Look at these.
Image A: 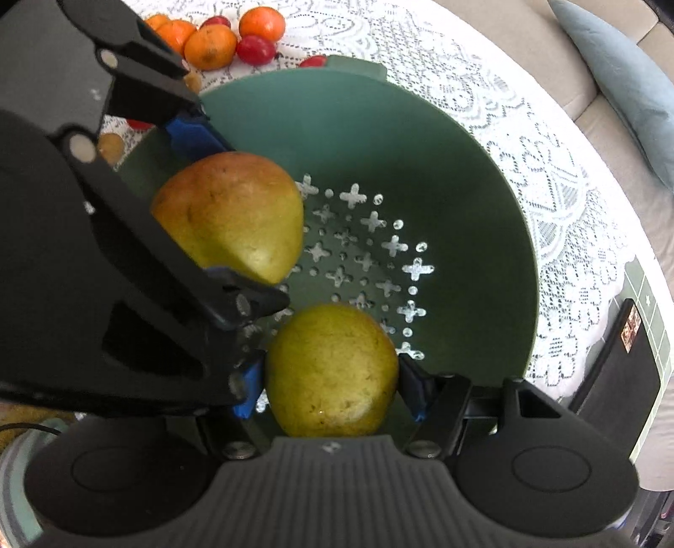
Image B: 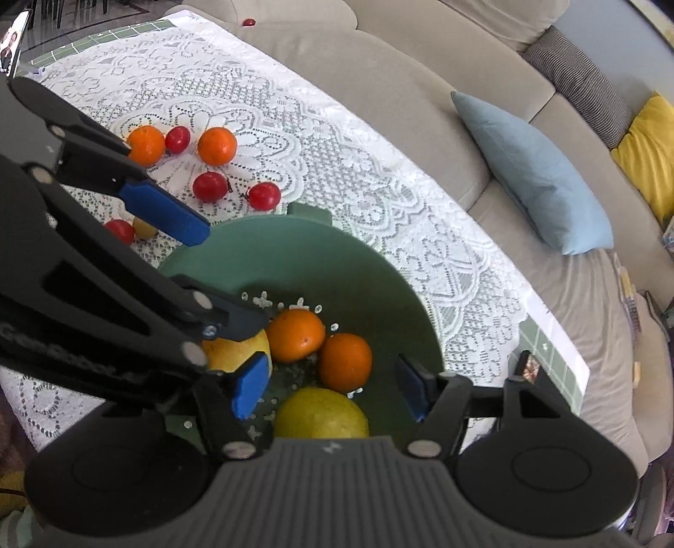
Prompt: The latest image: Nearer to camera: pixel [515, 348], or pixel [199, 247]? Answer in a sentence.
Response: Pixel [199, 247] is the nearer one.

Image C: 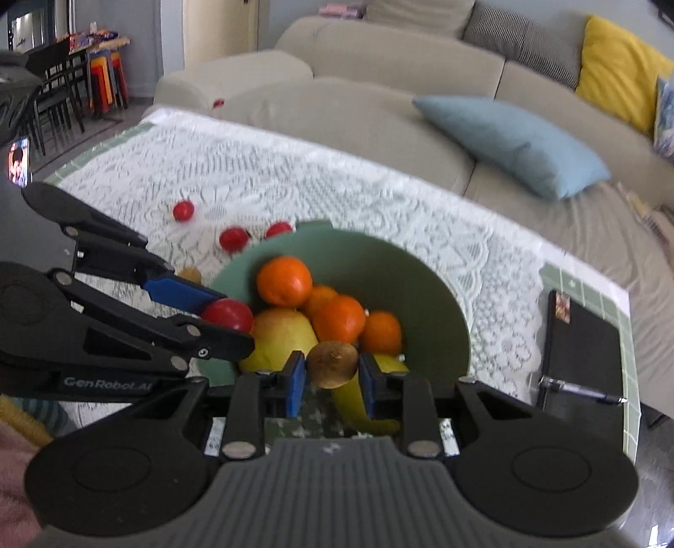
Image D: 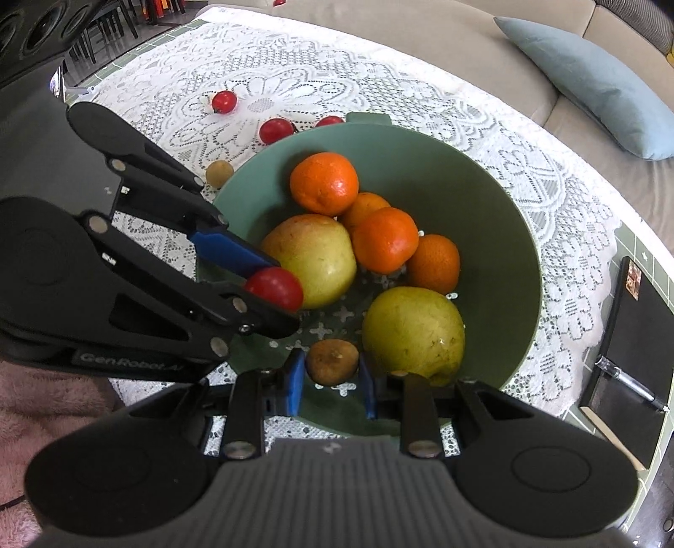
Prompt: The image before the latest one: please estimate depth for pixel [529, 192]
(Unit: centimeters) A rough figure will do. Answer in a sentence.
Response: That's 56 cm.

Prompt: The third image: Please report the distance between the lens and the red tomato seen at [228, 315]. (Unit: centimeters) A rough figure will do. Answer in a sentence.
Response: It's roughly 17 cm from the lens.

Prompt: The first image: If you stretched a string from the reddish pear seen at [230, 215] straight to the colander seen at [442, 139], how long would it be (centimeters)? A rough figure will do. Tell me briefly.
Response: Approximately 11 cm.

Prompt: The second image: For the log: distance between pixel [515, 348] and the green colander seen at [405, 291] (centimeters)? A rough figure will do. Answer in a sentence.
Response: My estimate is 25 cm.

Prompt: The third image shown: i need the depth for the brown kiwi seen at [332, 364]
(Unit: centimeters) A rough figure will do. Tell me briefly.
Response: Maybe 14 cm.

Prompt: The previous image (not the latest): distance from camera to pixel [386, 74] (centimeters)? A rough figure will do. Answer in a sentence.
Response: It's roughly 103 cm from the lens.

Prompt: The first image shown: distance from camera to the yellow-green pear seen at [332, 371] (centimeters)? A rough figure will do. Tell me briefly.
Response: 11 cm.

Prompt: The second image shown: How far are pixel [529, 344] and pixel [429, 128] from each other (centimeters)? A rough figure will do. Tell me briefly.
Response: Best guess: 45 cm.

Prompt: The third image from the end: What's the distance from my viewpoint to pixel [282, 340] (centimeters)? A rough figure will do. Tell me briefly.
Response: 22 cm or so.

